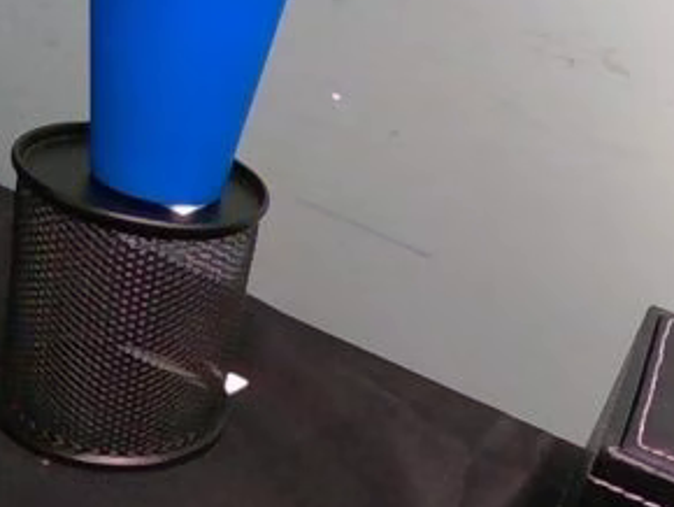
Q: Please estimate how far the point at <651, 52> lies from the point at <556, 147>. Measure in millimeters. Leave out the unit.
A: 91
Q: What's the straight distance from the point at <626, 203> over to the point at <10, 122> in millimeters? Leave out the unit.
A: 554
Q: in the picture how much farther away the point at <556, 147> is than the point at <198, 350>
Measure in millimeters. Leave out the unit.
A: 330
Q: Is it the case that the point at <191, 173> is closer to the camera than the point at <10, 122>? True or false?
A: True
Q: The point at <198, 350> and the point at <159, 461>: distance in millimeters? Leave out the unit.
A: 45
